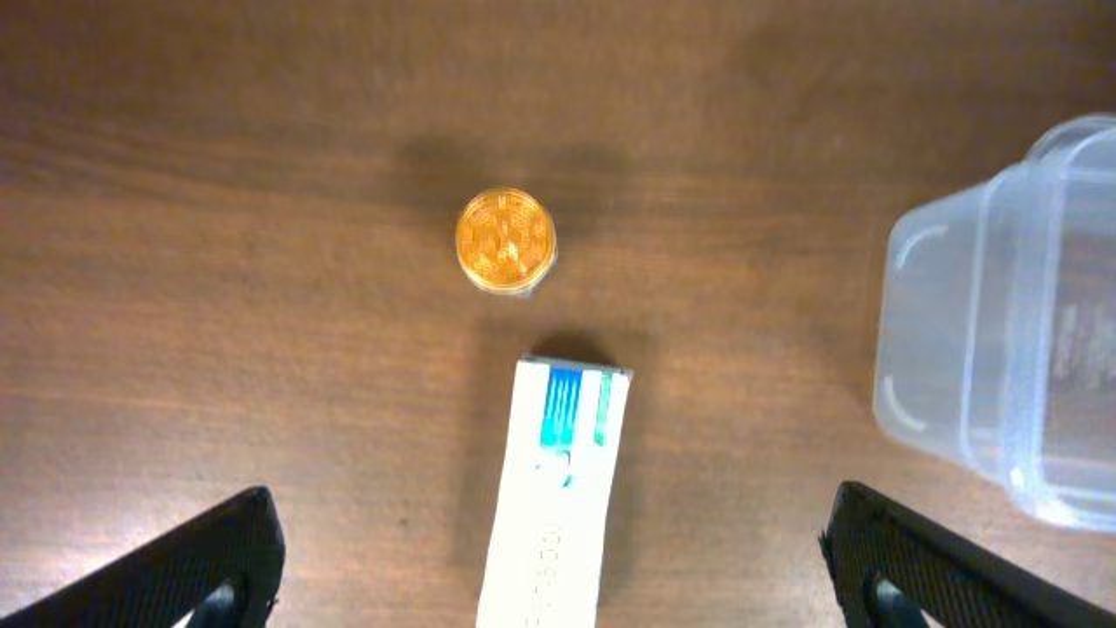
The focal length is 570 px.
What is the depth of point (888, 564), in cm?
7.9
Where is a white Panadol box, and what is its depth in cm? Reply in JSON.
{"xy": [567, 393], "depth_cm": 23.8}
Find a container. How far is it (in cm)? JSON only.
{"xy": [998, 320], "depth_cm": 20.7}
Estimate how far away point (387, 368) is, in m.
0.270
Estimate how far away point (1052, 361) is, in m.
0.280
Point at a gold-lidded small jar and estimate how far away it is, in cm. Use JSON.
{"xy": [506, 225], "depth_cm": 22.3}
